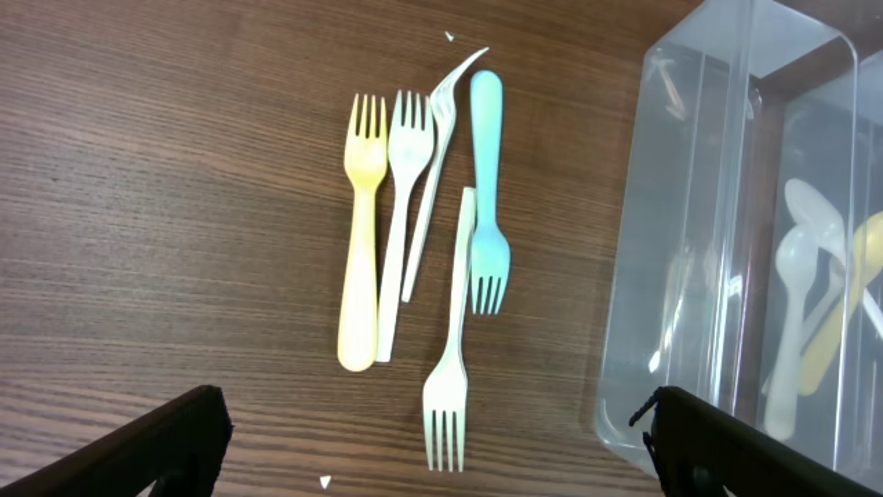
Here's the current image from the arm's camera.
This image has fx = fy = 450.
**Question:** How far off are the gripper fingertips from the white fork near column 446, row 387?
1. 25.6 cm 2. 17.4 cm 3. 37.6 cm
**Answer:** 2. 17.4 cm

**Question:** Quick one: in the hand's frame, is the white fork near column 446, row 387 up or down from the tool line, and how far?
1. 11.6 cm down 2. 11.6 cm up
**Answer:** 1. 11.6 cm down

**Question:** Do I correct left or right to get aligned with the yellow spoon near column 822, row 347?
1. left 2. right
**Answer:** 2. right

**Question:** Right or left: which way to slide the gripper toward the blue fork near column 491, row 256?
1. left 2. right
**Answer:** 2. right

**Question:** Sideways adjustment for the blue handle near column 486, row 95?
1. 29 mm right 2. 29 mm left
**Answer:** 1. 29 mm right

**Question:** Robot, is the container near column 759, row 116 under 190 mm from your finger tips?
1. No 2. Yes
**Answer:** 1. No

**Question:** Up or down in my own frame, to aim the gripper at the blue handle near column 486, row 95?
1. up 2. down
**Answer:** 1. up

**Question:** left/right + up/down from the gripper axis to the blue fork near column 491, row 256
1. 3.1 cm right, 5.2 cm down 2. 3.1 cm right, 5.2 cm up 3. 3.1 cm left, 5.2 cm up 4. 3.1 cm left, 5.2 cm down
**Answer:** 1. 3.1 cm right, 5.2 cm down

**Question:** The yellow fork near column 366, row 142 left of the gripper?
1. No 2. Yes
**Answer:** 2. Yes

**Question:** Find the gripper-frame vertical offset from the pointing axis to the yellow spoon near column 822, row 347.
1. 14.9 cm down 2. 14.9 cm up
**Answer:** 1. 14.9 cm down

